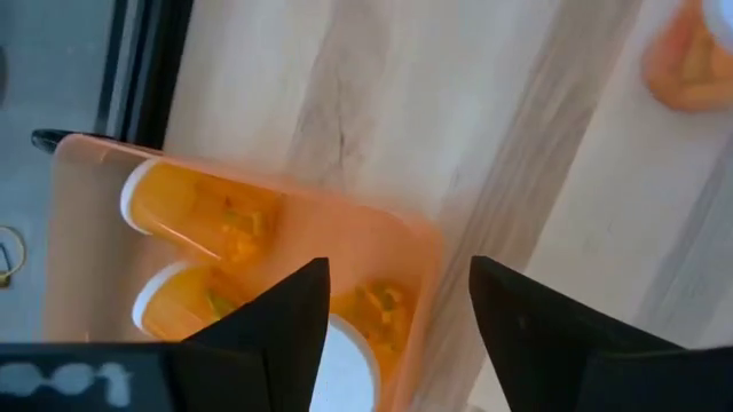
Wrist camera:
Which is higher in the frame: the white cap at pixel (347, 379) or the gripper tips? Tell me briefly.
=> The gripper tips are higher in the frame.
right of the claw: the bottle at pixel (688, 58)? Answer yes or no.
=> yes
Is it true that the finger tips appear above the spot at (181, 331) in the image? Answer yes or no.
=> Yes.
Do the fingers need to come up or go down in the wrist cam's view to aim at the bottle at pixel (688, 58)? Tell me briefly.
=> Direction: up.
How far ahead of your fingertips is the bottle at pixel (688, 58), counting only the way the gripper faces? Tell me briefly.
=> 0.043 m forward.
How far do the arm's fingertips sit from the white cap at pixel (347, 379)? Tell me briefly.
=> Close to 0.038 m.
